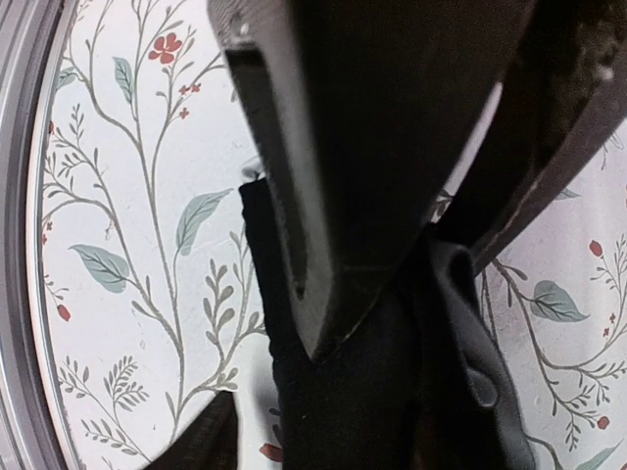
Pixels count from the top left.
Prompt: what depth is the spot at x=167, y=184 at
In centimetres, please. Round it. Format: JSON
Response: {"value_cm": 11}

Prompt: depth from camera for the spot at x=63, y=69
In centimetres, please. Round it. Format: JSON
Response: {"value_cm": 12}

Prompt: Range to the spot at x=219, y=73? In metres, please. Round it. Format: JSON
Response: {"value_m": 0.11}

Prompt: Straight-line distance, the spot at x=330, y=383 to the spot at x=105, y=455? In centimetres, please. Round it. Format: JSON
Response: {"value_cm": 13}

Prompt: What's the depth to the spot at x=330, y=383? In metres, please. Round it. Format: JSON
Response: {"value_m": 0.06}

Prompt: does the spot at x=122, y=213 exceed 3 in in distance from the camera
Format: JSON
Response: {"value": true}

